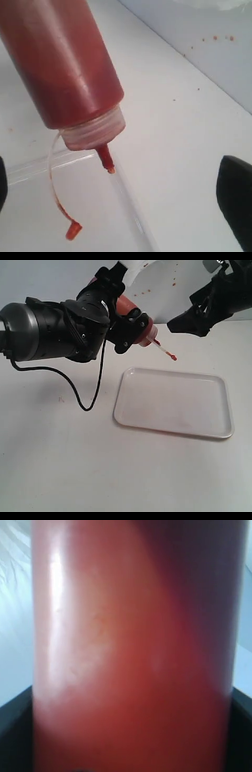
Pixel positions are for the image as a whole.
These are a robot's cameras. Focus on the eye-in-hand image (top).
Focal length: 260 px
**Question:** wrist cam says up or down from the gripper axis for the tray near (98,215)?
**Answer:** down

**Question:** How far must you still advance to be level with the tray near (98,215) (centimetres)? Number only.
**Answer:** 15.0

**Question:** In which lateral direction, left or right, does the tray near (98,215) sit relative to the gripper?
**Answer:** left

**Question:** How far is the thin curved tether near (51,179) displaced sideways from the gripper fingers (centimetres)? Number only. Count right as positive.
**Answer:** -7.2

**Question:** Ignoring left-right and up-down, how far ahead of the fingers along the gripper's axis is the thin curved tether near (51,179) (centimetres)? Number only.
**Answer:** 18.3

